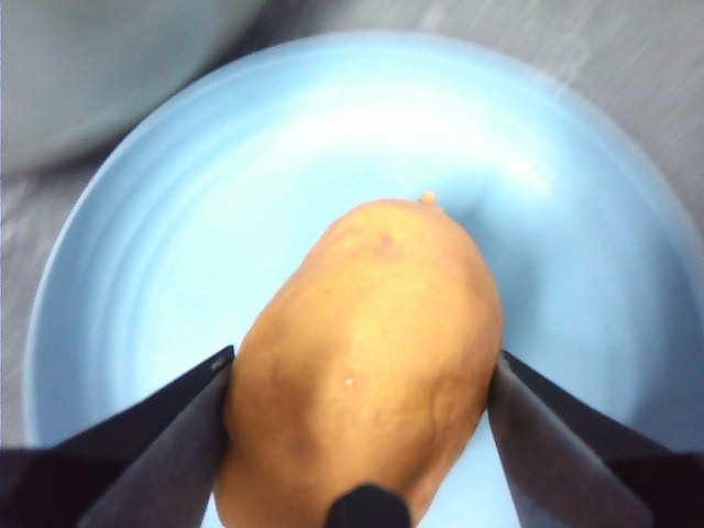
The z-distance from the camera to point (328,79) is 18 centimetres.
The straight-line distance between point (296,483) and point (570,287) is 11 centimetres.
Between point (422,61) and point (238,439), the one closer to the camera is point (238,439).
